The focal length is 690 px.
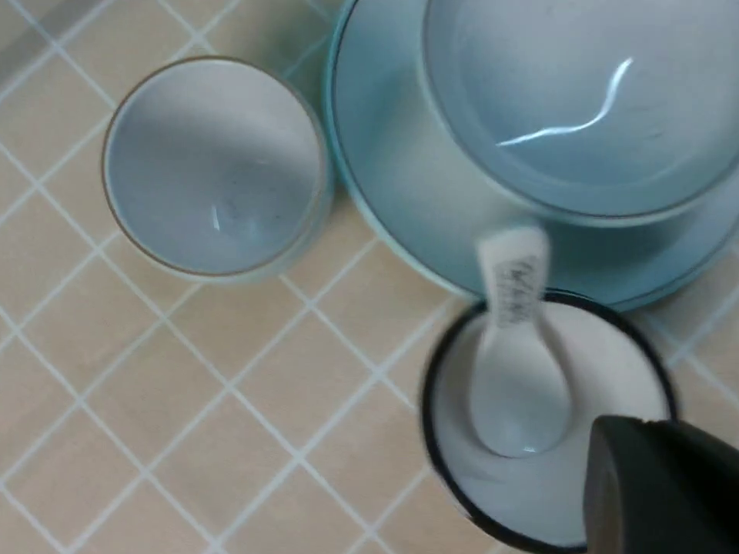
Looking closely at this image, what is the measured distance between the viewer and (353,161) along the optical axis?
0.282m

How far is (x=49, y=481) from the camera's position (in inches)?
11.11

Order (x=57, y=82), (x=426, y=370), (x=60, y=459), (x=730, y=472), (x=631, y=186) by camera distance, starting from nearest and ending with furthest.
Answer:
(x=730, y=472) → (x=426, y=370) → (x=631, y=186) → (x=60, y=459) → (x=57, y=82)

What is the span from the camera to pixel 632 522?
84 millimetres

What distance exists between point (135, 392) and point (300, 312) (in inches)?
2.92

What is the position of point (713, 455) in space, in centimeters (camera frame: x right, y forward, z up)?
(4.9, 9.8, -2.6)

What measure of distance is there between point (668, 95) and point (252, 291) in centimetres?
19.0

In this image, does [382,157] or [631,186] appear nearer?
[631,186]

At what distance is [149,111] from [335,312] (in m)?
0.105

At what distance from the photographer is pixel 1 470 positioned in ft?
0.931

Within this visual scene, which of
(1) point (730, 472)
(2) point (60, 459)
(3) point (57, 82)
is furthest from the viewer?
(3) point (57, 82)

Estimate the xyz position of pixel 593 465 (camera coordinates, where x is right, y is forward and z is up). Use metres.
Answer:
(0.037, 0.113, -0.031)

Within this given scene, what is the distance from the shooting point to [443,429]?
0.207 meters

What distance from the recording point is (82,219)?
0.296m

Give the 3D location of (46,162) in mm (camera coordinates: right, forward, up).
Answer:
(-137, 301, 49)

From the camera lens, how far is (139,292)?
291 mm

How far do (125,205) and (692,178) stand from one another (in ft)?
0.655

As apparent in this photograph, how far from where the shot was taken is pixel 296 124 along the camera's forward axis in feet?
0.834

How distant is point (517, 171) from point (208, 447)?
0.162 meters

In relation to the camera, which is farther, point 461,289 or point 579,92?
point 579,92

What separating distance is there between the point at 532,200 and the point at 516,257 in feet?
0.245

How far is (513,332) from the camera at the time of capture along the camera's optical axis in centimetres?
21.3

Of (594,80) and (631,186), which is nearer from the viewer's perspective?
(631,186)
